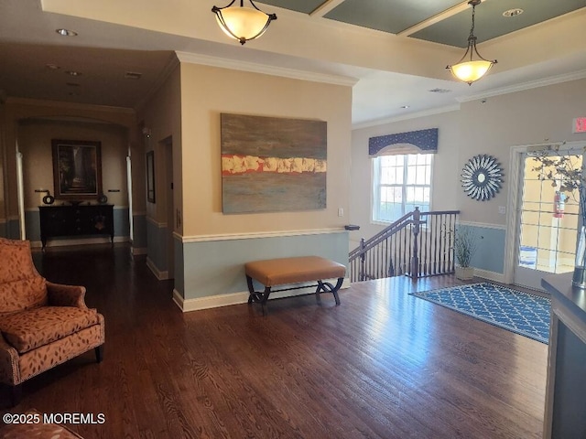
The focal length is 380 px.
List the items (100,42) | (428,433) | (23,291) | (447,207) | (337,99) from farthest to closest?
1. (447,207)
2. (337,99)
3. (100,42)
4. (23,291)
5. (428,433)

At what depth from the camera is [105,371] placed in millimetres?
3020

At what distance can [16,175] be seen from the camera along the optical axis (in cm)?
689

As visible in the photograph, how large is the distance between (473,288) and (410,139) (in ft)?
11.4

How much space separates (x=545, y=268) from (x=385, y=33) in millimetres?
3934

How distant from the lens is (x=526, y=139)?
5418mm

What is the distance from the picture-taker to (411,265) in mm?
6215

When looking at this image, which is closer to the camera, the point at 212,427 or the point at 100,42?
the point at 212,427

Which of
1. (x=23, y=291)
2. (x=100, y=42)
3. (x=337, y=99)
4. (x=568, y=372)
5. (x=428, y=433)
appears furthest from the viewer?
(x=337, y=99)

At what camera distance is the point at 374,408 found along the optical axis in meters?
2.56

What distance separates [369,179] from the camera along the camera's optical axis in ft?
29.3

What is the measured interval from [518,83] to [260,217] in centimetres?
406

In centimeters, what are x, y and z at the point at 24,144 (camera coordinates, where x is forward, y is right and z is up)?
(813, -572, 159)

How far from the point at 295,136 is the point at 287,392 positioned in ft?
10.2

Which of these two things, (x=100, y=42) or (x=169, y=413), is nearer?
(x=169, y=413)

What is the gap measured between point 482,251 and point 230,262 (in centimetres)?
405

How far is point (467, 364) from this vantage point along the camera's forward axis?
3191mm

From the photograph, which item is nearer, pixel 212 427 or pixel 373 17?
pixel 212 427

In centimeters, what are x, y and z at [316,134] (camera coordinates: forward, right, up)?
(499, 31, 111)

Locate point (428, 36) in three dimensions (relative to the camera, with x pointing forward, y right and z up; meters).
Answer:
(4.68, 1.65, 2.25)

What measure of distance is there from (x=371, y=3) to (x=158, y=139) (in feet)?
11.1

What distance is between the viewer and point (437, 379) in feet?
9.66

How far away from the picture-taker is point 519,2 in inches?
150
